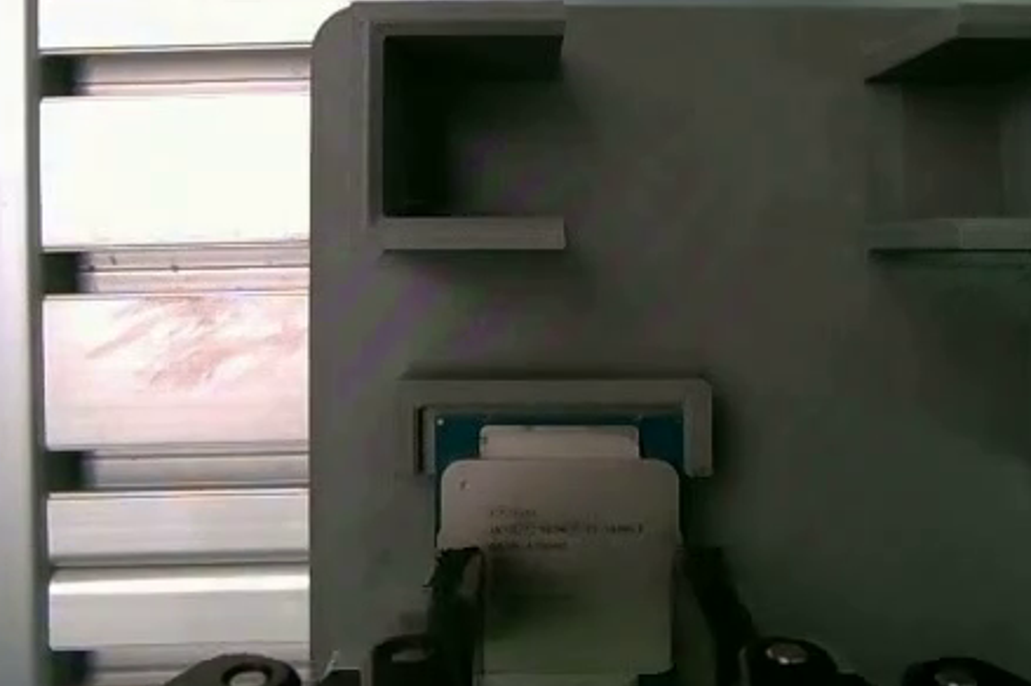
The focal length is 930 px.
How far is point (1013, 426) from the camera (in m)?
0.18
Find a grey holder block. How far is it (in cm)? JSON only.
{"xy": [1013, 116], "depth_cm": 17.4}
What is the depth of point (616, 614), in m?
0.16
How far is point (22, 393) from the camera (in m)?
0.18
